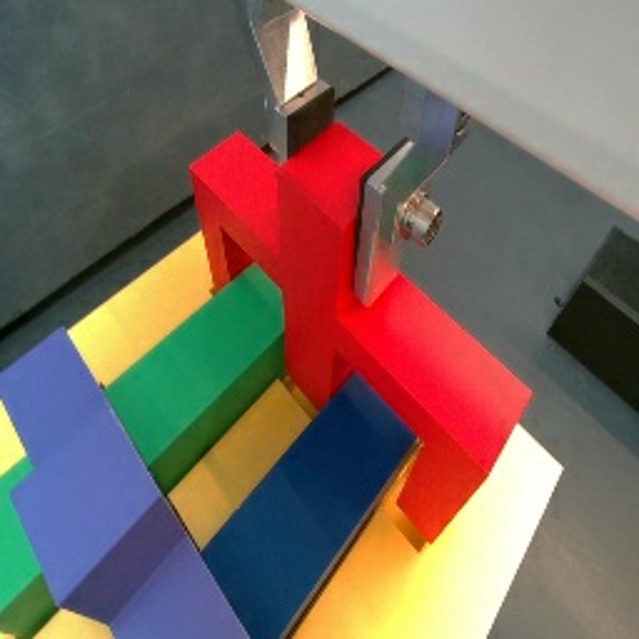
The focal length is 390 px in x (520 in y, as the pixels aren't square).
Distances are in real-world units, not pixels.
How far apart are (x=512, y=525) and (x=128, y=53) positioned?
14.13 inches

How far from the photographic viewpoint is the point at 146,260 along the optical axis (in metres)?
0.319

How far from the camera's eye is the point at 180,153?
1.106 feet

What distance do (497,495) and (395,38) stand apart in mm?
175

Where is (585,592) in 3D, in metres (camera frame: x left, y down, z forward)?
(-0.158, 0.118, 0.224)

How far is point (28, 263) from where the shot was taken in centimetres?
28.0

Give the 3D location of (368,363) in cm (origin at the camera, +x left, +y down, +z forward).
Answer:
(-2.1, 1.1, 14.4)

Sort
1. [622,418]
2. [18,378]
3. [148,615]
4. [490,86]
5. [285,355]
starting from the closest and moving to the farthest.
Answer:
[490,86], [148,615], [18,378], [285,355], [622,418]

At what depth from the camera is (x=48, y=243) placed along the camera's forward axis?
0.286m

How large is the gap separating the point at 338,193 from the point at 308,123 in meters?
0.023

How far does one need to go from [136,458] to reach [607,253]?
0.366 meters

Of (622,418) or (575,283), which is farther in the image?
(575,283)

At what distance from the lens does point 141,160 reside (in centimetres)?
31.9

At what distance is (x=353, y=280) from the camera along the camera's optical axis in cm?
14.0

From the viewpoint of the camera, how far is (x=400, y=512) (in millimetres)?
207

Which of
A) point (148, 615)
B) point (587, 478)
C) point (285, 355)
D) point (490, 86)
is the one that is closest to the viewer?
point (490, 86)

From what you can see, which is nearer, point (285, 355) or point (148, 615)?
point (148, 615)

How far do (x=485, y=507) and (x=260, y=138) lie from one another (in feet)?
1.014

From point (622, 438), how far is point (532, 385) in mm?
62

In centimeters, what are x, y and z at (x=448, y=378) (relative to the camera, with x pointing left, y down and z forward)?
(-4.6, 1.4, 13.3)

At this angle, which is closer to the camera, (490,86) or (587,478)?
(490,86)

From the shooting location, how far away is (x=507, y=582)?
6.87 inches

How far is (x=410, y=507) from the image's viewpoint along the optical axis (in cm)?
17.6
